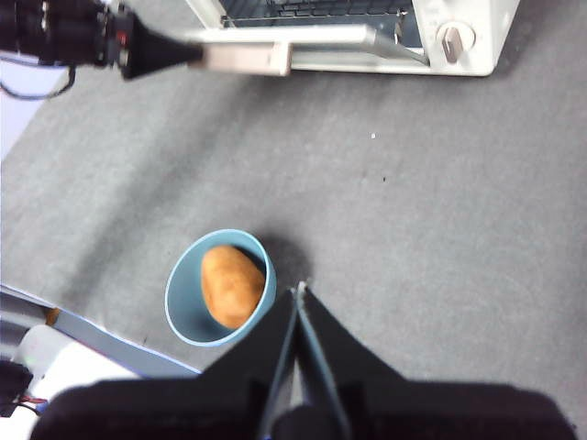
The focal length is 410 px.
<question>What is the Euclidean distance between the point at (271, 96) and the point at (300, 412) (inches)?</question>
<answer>22.1 inches</answer>
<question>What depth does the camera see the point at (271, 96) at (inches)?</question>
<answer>23.3 inches</answer>
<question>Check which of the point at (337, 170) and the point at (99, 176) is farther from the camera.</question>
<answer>the point at (99, 176)</answer>
